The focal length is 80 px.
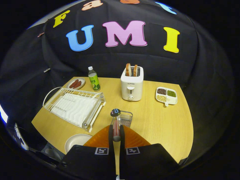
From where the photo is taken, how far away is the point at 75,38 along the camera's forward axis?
1.773 feet

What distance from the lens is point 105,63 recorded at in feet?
2.35

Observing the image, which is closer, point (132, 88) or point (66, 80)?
point (132, 88)

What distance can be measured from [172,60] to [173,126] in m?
0.63

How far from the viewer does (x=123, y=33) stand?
1.644 feet

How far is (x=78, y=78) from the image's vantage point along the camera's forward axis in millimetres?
751

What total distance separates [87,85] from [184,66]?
3.157 ft

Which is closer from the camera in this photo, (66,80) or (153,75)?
(153,75)

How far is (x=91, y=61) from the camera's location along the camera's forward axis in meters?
0.72

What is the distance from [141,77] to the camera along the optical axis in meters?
0.42

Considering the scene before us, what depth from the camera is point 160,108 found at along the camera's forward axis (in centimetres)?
41.0

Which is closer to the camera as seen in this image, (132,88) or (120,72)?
(132,88)

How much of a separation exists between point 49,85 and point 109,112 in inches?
38.17

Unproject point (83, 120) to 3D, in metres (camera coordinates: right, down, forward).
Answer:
(-0.196, 0.185, 0.379)

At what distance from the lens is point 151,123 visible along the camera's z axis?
344mm

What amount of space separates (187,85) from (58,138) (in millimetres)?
1275

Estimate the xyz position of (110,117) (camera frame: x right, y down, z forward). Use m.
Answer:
(-0.047, 0.163, 0.399)
